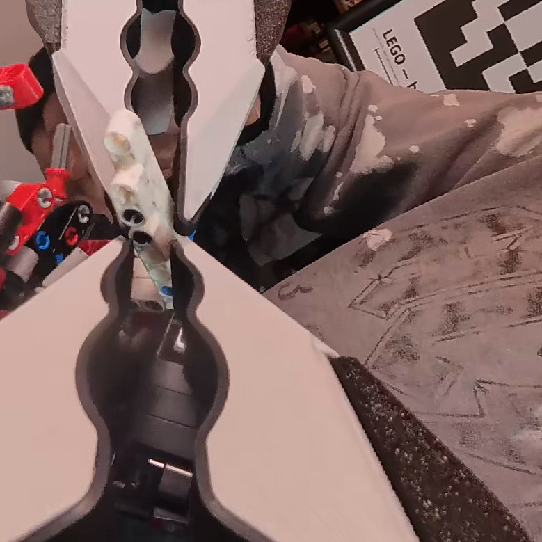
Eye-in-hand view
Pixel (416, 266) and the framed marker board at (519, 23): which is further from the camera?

The framed marker board at (519, 23)

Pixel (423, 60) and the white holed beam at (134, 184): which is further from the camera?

Pixel (423, 60)

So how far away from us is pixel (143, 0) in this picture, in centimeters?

20.9 cm

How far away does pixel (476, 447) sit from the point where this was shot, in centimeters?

28.2 cm

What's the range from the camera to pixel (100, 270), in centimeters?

11.3 cm

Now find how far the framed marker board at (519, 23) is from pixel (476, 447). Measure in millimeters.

566 mm

